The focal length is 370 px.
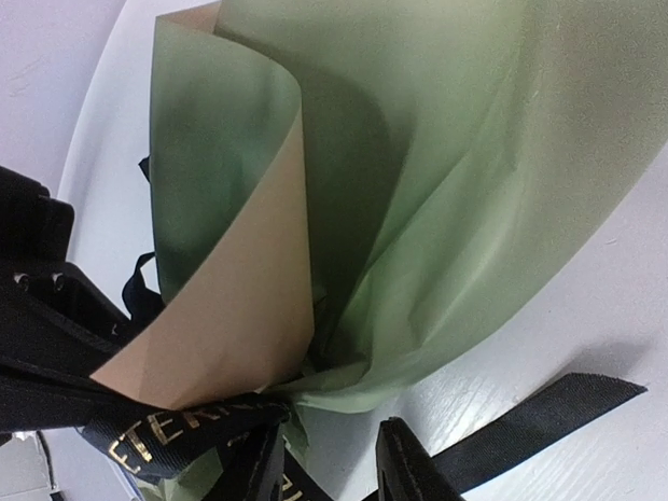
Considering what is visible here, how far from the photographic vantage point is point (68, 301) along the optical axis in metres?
0.11

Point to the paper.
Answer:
[443,172]

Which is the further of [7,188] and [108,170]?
[108,170]

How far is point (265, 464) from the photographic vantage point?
0.08m

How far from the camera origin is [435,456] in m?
0.15

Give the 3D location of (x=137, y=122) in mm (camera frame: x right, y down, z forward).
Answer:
(-201, -131, 328)

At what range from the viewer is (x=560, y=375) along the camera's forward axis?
0.423ft

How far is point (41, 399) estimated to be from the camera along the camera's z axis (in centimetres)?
6.9

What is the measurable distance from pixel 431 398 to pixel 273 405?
0.300 feet

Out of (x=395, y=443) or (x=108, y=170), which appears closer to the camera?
(x=395, y=443)

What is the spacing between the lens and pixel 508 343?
0.468 ft

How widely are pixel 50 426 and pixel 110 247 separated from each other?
322 mm

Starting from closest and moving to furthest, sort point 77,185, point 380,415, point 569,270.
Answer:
point 569,270 → point 380,415 → point 77,185

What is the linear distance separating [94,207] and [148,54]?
19.0 cm

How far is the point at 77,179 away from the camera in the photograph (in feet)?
1.42

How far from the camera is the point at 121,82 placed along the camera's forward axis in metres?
0.37

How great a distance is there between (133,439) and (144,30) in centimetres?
45.1

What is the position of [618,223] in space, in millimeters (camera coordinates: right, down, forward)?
(114, -11, 119)
